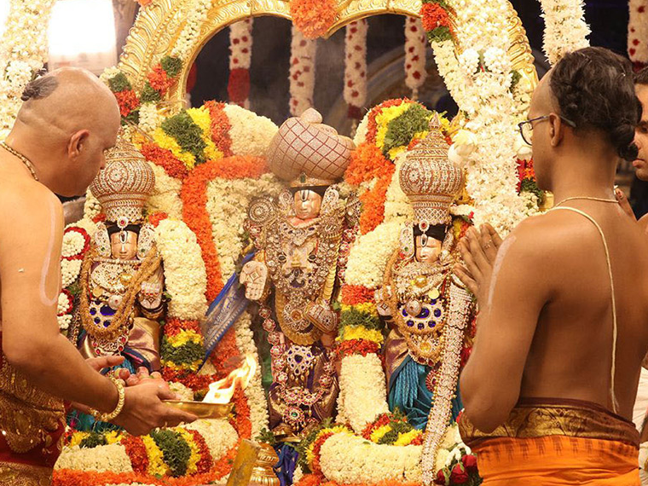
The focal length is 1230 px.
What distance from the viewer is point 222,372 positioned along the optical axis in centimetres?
603

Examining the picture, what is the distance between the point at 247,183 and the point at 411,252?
104cm

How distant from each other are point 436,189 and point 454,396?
0.93 metres

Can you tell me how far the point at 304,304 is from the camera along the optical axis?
5.79 metres

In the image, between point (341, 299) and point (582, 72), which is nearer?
point (582, 72)

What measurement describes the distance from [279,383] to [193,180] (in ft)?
3.75

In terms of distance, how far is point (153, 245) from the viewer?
19.7ft

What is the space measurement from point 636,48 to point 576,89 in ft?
25.7

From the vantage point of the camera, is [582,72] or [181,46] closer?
[582,72]

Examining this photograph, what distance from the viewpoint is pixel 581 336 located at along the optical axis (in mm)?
2756

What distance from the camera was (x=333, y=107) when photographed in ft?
38.0

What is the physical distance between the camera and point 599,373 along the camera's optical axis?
9.20ft

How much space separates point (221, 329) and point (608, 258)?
137 inches

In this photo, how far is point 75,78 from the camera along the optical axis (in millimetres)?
3482

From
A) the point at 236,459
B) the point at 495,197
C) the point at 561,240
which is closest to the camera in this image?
the point at 561,240

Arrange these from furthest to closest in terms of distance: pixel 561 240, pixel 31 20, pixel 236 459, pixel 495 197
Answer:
1. pixel 31 20
2. pixel 495 197
3. pixel 236 459
4. pixel 561 240

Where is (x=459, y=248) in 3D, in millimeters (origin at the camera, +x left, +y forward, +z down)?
(-317, 2869, 13)

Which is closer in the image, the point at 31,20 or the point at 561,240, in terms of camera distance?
the point at 561,240

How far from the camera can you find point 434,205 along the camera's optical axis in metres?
5.55

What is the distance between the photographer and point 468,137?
17.8 ft

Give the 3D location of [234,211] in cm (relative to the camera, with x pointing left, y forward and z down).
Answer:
(46, 620, -16)

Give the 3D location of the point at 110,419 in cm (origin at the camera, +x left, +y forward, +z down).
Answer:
(61, 352, 50)

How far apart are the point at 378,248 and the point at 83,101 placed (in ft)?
7.87
